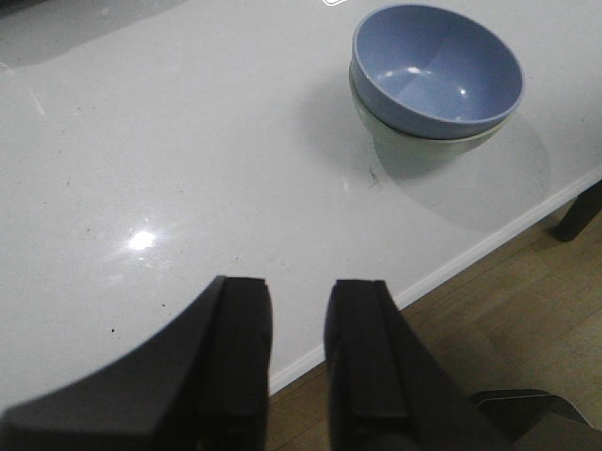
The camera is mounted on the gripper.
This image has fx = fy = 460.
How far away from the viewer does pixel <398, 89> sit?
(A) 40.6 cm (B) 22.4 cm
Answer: A
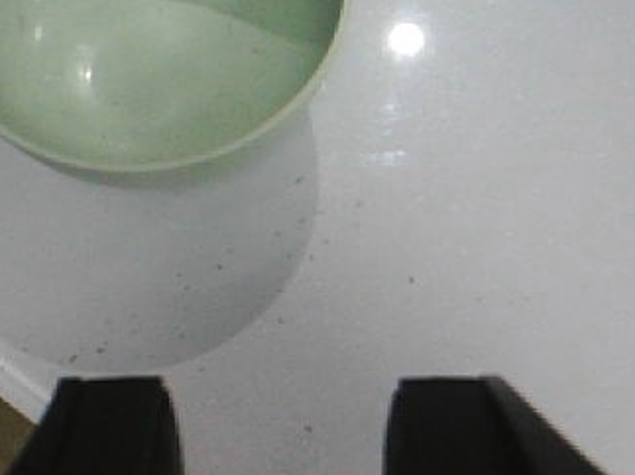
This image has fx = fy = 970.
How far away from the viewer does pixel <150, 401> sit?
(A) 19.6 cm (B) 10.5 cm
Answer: B
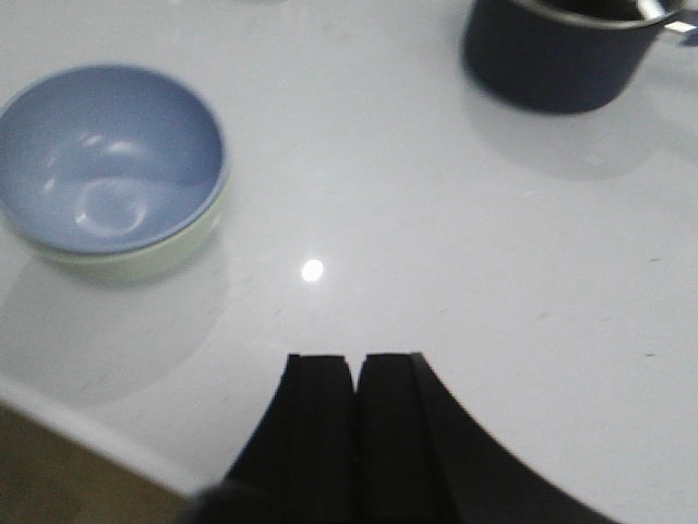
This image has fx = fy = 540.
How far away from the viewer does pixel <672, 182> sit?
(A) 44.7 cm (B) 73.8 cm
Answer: A
